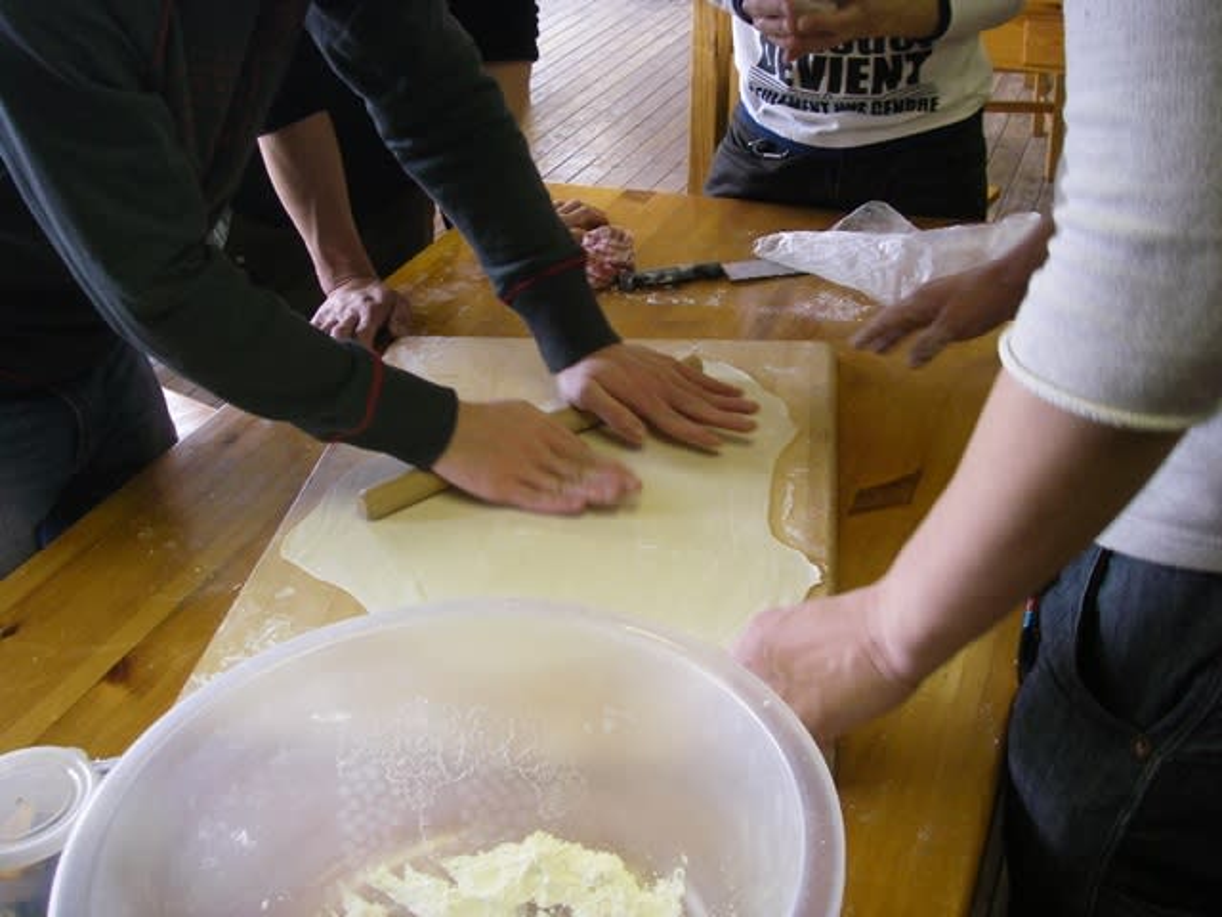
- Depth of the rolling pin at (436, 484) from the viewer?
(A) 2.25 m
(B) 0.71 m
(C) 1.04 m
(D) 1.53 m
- (D) 1.53 m
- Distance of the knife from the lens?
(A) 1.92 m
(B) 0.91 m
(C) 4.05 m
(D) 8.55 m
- (A) 1.92 m
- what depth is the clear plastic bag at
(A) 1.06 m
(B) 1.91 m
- (B) 1.91 m
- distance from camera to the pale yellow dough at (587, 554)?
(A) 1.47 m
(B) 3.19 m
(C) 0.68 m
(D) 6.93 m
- (A) 1.47 m
